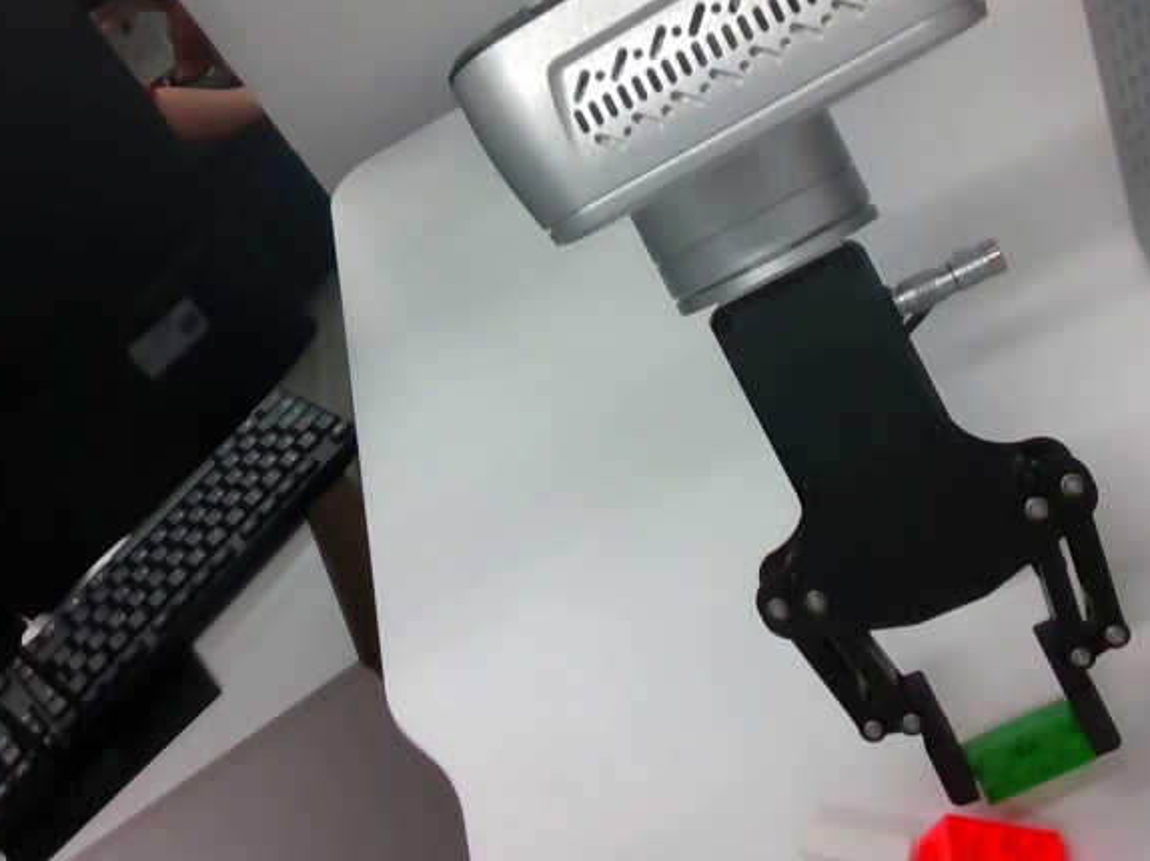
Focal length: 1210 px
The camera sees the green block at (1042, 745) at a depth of 33 centimeters.
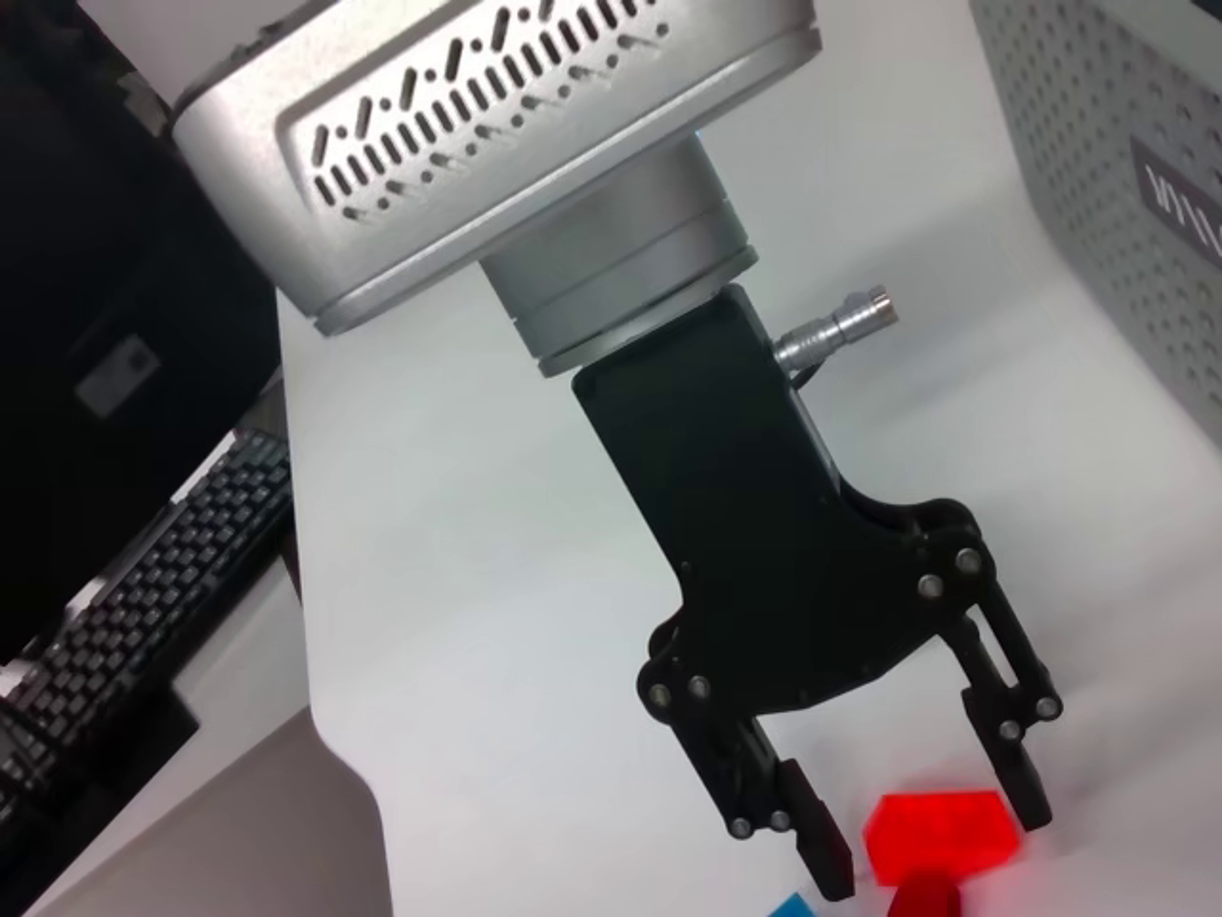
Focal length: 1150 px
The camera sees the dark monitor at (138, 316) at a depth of 72 centimeters.
